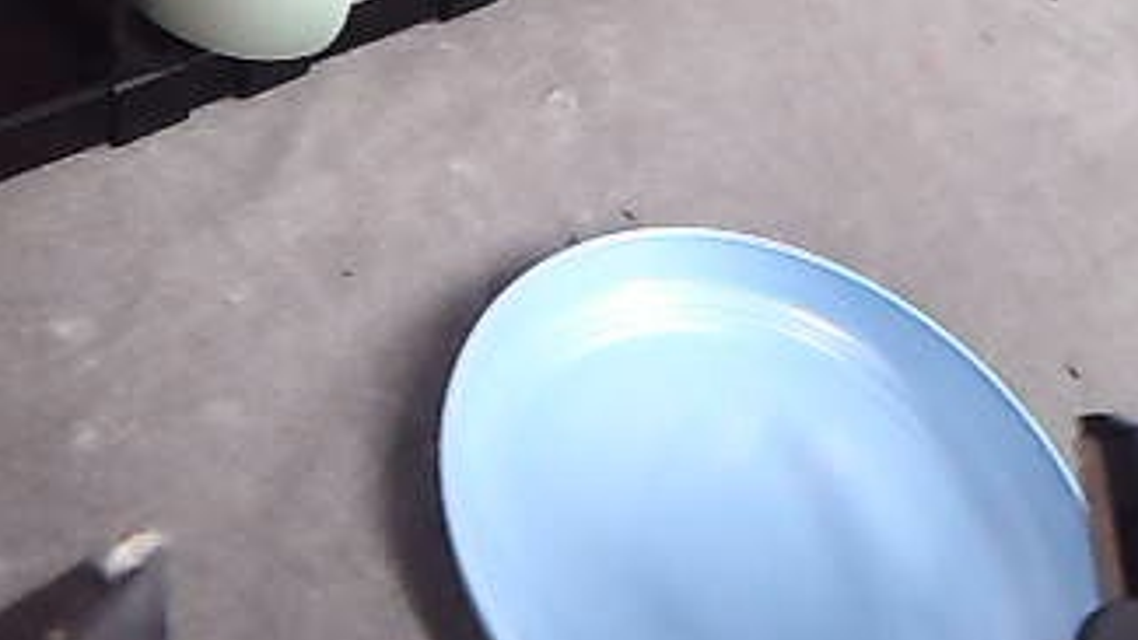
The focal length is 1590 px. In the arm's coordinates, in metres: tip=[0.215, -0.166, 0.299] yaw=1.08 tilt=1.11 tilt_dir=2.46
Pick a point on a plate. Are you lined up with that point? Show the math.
Plate: pixel (754, 578)
Going straight down, the gripper lands: below the image
Error right in the image: about 0.115 m
Error up in the image: about 0.153 m
Image right, in the arm's axes = (cos(yaw), sin(yaw)) = (cos(1.08), sin(1.08)) = (0.471, 0.882)
Image up, in the arm's axes = (-sin(yaw), cos(yaw)) = (-0.882, 0.471)
Move = error right * image right + error up * image up = 0.115 * (0.471, 0.882) + 0.153 * (-0.882, 0.471) = (-0.081, 0.173) m
Goal = tip + move = (0.215, -0.166) + (-0.081, 0.173) = (0.134, 0.007) m
Length of the move = sqrt((-0.081)^2 + 0.173^2) = 0.191 m
Lined up (within 0.02 m)? 0.191 >= 0.02, so no
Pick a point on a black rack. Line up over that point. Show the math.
Black rack: pixel (36, 19)
Going straight down, the gripper lands: below the image
Error right in the image: about -0.108 m
Error up in the image: about 0.276 m
Image right, in the arm's axes = (cos(yaw), sin(yaw)) = (cos(1.08), sin(1.08)) = (0.471, 0.882)
Image up, in the arm's axes = (-sin(yaw), cos(yaw)) = (-0.882, 0.471)
Move = error right * image right + error up * image up = -0.108 * (0.471, 0.882) + 0.276 * (-0.882, 0.471) = (-0.294, 0.035) m
Goal = tip + move = (0.215, -0.166) + (-0.294, 0.035) = (-0.079, -0.131) m
Length of the move = sqrt((-0.294)^2 + 0.035^2) = 0.296 m
Lined up before the move (within 0.02 m)? 0.296 >= 0.02, so no
